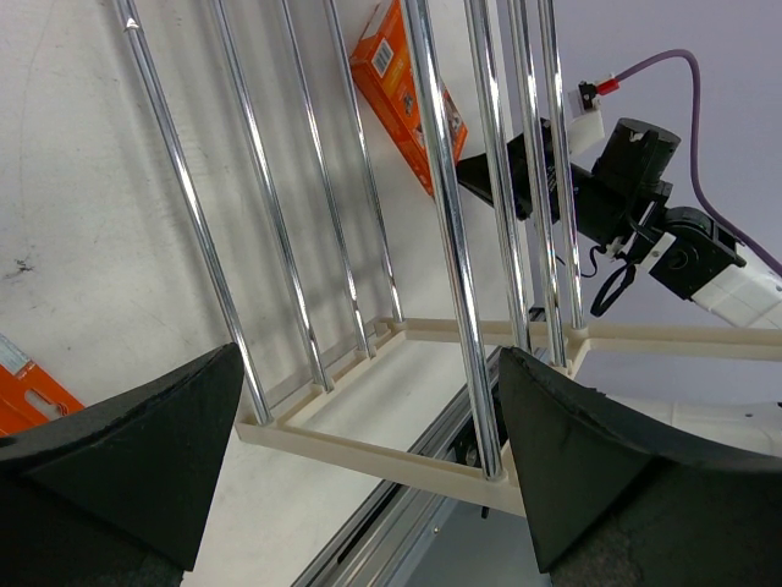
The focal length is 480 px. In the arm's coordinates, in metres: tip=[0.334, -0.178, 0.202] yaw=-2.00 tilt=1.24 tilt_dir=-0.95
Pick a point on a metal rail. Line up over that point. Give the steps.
Metal rail: pixel (131, 25)
Where the gripper would land: (98, 342)
Offset right in the picture: about -0.003 m
Offset up in the picture: about 0.168 m
Picture right, in the arm's axes = (cos(yaw), sin(yaw)) = (cos(-2.00), sin(-2.00)) = (-0.416, -0.909)
Picture up, in the arm's axes = (-sin(yaw), cos(yaw)) = (0.909, -0.416)
Move = offset right * picture right + offset up * picture up = -0.003 * (-0.416, -0.909) + 0.168 * (0.909, -0.416) = (0.154, -0.067) m
Target = tip + move = (0.334, -0.178) + (0.154, -0.067) = (0.488, -0.245) m
Distance to move = sqrt(0.154^2 + (-0.067)^2) = 0.168 m
Already lined up (within 0.02 m)? 0.168 >= 0.02, so no
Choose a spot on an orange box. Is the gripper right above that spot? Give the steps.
Orange box: pixel (381, 58)
Where the gripper would land: (98, 342)
Offset right in the picture: about 0.215 m
Offset up in the picture: about 0.256 m
Picture right, in the arm's axes = (cos(yaw), sin(yaw)) = (cos(-2.00), sin(-2.00)) = (-0.416, -0.909)
Picture up, in the arm's axes = (-sin(yaw), cos(yaw)) = (0.909, -0.416)
Move = offset right * picture right + offset up * picture up = 0.215 * (-0.416, -0.909) + 0.256 * (0.909, -0.416) = (0.143, -0.302) m
Target = tip + move = (0.334, -0.178) + (0.143, -0.302) = (0.477, -0.480) m
Distance to move = sqrt(0.143^2 + (-0.302)^2) = 0.334 m
Lined up (within 0.02 m)? 0.334 >= 0.02, so no
